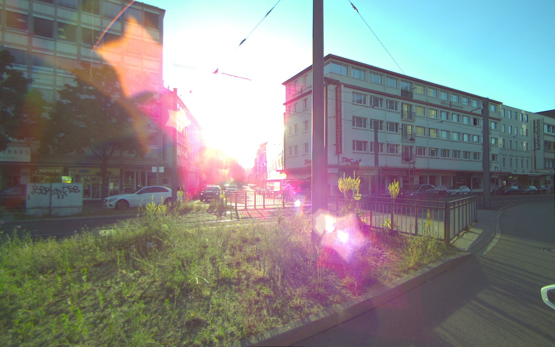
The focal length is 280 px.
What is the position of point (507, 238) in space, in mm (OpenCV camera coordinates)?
(5571, 1470, 6956)

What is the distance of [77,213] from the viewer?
12.4m

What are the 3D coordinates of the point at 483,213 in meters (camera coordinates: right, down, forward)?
(8.84, 1.59, 12.35)

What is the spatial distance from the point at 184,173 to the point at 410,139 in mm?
33106

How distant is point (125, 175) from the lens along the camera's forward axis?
33262 mm

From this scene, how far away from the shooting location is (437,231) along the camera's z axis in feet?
22.2

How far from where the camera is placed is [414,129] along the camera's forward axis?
40946mm

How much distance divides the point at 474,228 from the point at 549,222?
4040 mm

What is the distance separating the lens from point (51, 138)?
2218cm

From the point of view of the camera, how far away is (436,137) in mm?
43039

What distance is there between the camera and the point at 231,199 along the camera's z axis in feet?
55.2

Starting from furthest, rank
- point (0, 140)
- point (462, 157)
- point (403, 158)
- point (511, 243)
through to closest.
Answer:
1. point (462, 157)
2. point (403, 158)
3. point (0, 140)
4. point (511, 243)

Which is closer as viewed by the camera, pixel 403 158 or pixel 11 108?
pixel 11 108

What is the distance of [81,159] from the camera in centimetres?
2717

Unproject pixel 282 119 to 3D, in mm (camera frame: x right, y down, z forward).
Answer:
(483, -7952, 42118)

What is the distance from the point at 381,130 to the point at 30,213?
116 feet

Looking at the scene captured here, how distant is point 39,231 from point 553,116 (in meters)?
106

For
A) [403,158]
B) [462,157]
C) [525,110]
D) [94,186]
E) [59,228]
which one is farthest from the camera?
[525,110]

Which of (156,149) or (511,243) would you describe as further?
(156,149)

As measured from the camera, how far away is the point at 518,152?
2227 inches

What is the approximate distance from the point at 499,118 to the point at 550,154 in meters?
24.1

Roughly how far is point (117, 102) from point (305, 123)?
21451mm
